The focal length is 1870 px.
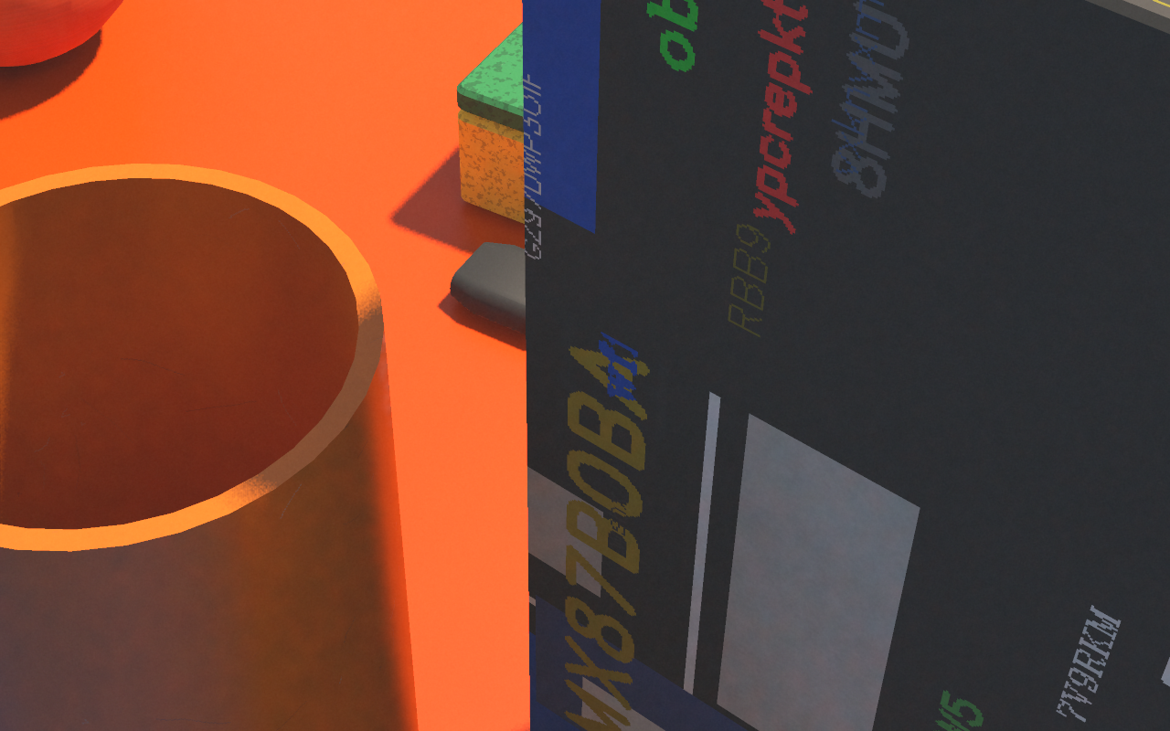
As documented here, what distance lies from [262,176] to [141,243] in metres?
0.17

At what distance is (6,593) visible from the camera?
0.20 m

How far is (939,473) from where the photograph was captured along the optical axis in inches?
7.80

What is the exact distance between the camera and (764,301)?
0.20 m

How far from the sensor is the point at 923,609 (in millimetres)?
213

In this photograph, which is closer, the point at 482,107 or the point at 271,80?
the point at 482,107

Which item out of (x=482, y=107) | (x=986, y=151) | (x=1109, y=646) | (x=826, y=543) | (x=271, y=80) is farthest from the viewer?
(x=271, y=80)

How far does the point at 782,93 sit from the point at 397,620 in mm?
102

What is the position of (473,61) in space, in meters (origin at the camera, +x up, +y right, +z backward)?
(0.074, -0.027, -0.453)

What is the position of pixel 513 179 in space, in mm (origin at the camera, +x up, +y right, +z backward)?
(40, -15, -400)

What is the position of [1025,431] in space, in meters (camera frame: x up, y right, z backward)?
(-0.007, 0.044, -0.186)

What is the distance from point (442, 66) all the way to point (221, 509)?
0.27 meters

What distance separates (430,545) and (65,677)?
0.444 feet

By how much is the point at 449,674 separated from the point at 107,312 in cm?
10.1

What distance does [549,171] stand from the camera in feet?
0.69

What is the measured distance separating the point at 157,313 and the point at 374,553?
5.2 centimetres

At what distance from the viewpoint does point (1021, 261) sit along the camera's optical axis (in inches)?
6.86

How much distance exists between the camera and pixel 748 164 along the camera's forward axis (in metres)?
0.19

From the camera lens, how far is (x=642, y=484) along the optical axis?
0.23m

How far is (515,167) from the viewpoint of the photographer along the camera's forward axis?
39.8 centimetres

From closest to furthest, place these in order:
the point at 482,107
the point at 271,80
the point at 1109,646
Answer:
1. the point at 1109,646
2. the point at 482,107
3. the point at 271,80

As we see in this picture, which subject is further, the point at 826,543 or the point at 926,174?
the point at 826,543

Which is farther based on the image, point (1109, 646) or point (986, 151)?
point (1109, 646)
